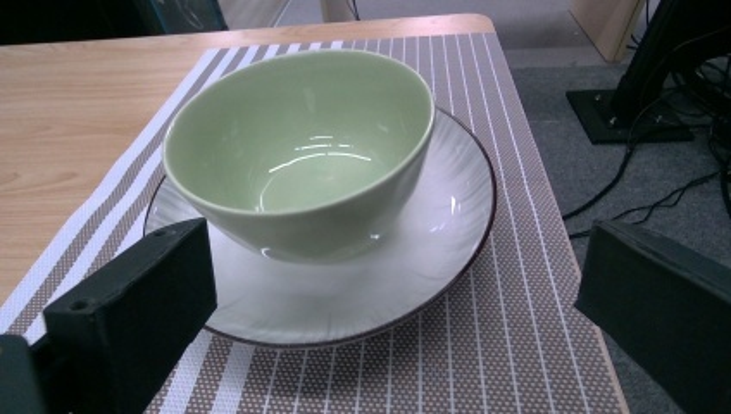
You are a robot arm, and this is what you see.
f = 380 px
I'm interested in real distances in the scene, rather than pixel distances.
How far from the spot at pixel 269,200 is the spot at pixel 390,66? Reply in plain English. approx 0.100 m
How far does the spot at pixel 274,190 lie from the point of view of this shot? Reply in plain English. Maybe 0.221 m.
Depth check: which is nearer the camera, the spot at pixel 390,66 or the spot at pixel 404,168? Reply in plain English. That's the spot at pixel 404,168.
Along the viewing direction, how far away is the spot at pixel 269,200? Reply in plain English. That's 0.217 m.
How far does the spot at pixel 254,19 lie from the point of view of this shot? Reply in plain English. It's about 2.140 m away.
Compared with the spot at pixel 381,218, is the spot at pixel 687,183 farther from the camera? yep
